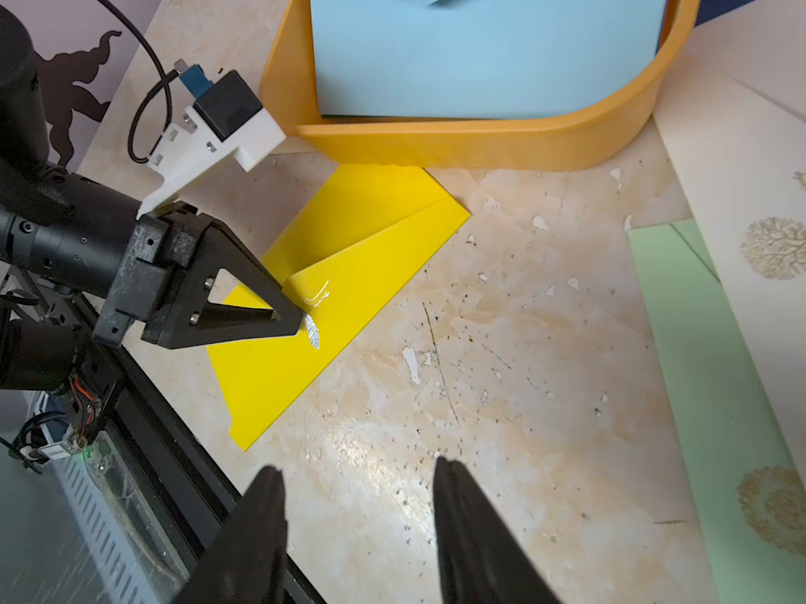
Query: If a robot asked for the item further right, in the camera's view, chose wrongly, which did it take, the pale green envelope at pixel (786,591) or the light blue envelope at pixel (488,12)? Format: JSON
Result: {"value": "the light blue envelope"}
Query: From the camera's view, to catch the pale green envelope at pixel (786,591) before it topples sideways into the yellow envelope at pixel (383,215), put the support on its right or left side? Format: JSON
Result: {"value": "left"}
Query: To put the orange storage box at pixel (564,142) at the image centre by sliding the object itself, should it move right or left? Format: JSON
Result: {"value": "left"}
Query: In a NumPy image array indexed as img[row, col] with row 0 at the top, is the row index of the light blue envelope at pixel (488,12) smaller than that of the pale green envelope at pixel (786,591)? Format: JSON
Result: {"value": "yes"}
